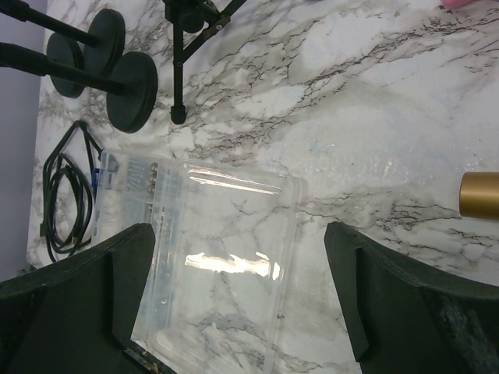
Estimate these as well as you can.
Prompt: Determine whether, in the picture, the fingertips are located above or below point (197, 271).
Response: Above.

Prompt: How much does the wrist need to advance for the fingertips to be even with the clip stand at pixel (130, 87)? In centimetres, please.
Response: About 27.8 cm.

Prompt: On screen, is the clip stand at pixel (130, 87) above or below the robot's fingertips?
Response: Above.

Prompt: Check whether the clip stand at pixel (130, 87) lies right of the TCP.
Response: No

